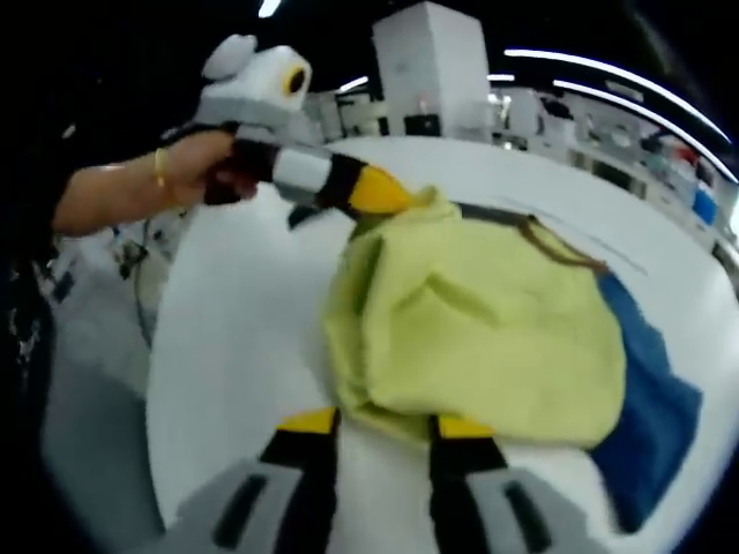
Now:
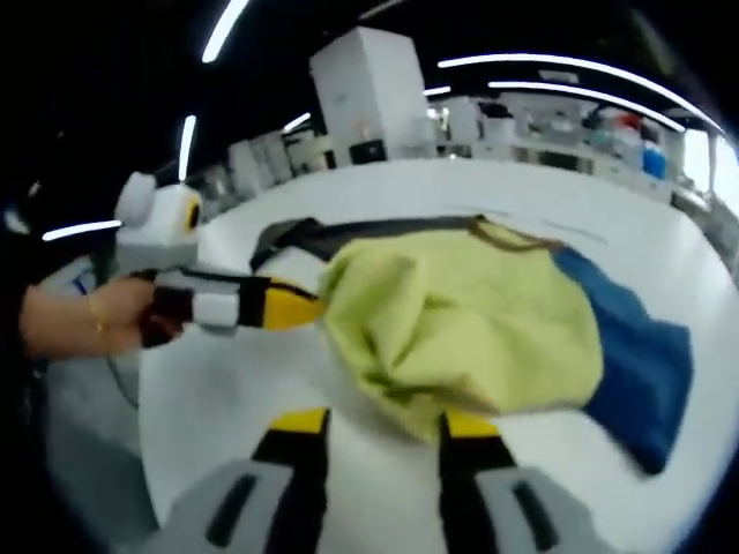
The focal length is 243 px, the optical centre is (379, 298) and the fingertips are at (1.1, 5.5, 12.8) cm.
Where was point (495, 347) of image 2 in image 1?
[517, 364]
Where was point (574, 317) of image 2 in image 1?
[603, 352]
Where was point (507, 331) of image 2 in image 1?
[534, 349]
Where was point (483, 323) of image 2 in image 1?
[511, 334]
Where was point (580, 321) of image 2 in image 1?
[608, 357]
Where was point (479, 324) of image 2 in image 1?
[507, 334]
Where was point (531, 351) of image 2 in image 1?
[553, 377]
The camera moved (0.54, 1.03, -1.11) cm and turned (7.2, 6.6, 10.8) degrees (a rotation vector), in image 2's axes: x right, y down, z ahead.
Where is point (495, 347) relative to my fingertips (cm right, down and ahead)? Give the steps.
Match in image 1: (517, 364)
Lens distortion: significant, but it mostly cancels in the depth
Without the rotation = (517, 364) rotated by (-7.2, -6.6, -10.8) degrees = (498, 369)
Disparity in y = 369 − 347 = 22 px
Pixels from centre = 369 − 298 = 71 px
Depth = (focal length × move down − pixels from centre × move ahead) ÷ disparity = (243 × 1.03 − 71 × (-1.11)) ÷ 22 = (250.29 − (-78.81)) ÷ 22 = 329.1 ÷ 22 = 15.0 cm
Right of the camera ≈ 7.9 cm
Down from the camera ≈ 3.4 cm
From the fingertips = (right, down, depth) − fingertips = (7.9, 3.4, 15.0) − (1.1, 5.5, 12.8) = (6.8, -2.1, 2.2) cm
Would closing now pinch that exact spot? no
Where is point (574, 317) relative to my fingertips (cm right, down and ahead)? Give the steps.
Match in image 1: (603, 352)
Lens distortion: too large to triangulate
Depth by eye ≈ 14.2 cm
Right of the camera ≈ 15.0 cm
Down from the camera ≈ 1.5 cm
From the fingertips = (right, down, depth) − fingertips = (15.0, 1.5, 14.2) − (1.1, 5.5, 12.8) = (13.9, -4.0, 1.4) cm
Would closing now pinch that exact spot? no
